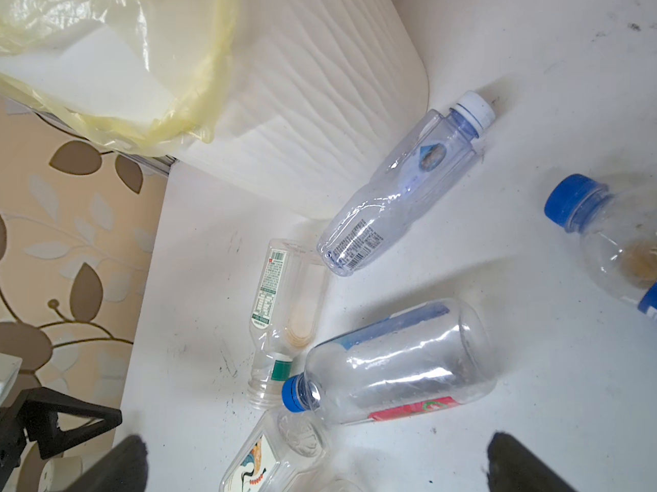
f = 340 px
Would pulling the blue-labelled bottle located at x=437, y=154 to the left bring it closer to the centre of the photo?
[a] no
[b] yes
b
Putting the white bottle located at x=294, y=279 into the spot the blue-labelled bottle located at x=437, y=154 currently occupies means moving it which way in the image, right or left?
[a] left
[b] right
b
